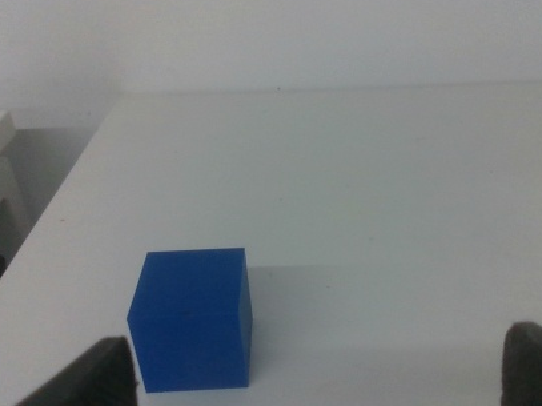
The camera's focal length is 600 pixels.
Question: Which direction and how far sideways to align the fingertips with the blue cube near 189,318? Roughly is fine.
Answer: 5 centimetres to the left

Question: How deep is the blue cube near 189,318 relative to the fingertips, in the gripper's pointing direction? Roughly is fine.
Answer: approximately 13 centimetres

